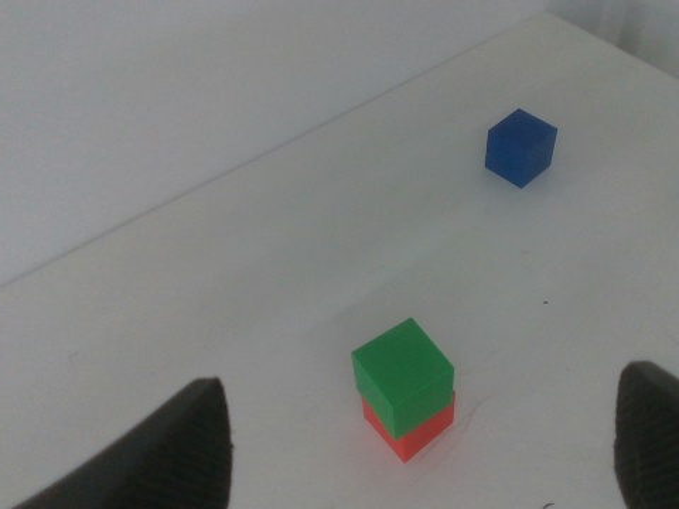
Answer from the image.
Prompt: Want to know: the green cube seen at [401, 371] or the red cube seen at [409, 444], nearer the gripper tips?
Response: green cube

